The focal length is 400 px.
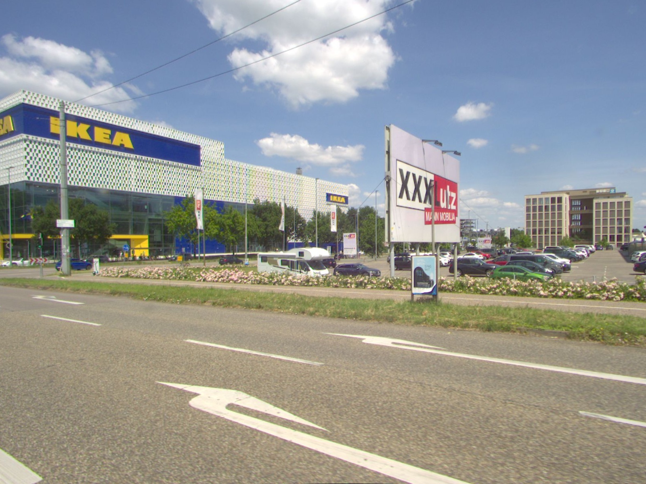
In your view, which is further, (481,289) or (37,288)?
(37,288)

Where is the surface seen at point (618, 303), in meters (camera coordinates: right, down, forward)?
(7.69, 1.53, 9.84)

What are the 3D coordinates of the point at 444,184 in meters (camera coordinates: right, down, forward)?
(5.95, -2.70, 19.04)

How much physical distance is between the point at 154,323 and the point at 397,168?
9989 millimetres

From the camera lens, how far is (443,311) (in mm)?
8482

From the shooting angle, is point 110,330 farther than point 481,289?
No

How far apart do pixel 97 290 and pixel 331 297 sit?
10617 millimetres

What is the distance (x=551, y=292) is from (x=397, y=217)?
5.86 metres

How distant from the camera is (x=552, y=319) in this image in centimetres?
723

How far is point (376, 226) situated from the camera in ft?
257

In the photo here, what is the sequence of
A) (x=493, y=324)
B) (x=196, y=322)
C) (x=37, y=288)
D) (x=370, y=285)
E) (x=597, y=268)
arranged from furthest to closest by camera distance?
(x=597, y=268), (x=37, y=288), (x=370, y=285), (x=196, y=322), (x=493, y=324)

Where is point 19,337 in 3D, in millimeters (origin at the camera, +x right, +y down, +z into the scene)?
(-5398, 1649, 7406)

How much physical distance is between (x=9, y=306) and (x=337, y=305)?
9.79m

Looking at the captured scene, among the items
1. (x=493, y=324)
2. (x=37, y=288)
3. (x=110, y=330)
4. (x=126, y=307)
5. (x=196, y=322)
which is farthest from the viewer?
(x=37, y=288)

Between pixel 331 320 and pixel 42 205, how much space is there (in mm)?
77949

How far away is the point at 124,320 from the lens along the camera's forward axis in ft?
30.4

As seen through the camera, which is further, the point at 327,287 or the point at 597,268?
the point at 597,268

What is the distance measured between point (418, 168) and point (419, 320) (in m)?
9.77

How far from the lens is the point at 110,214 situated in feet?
252

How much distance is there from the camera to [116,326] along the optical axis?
28.2 feet

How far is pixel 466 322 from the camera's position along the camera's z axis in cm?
762

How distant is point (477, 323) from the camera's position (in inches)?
297

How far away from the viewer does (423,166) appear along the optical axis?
16942 millimetres
